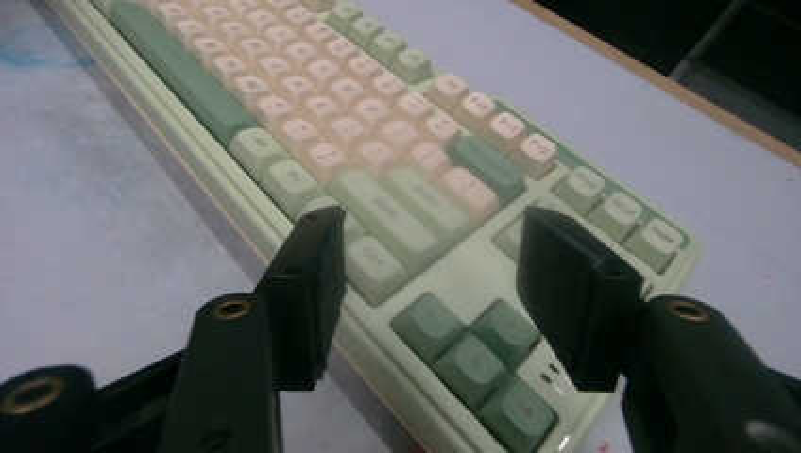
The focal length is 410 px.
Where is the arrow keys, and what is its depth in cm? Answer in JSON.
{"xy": [473, 355], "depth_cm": 12.8}
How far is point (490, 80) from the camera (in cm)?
30.8
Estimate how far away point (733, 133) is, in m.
0.35
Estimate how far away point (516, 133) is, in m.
0.20
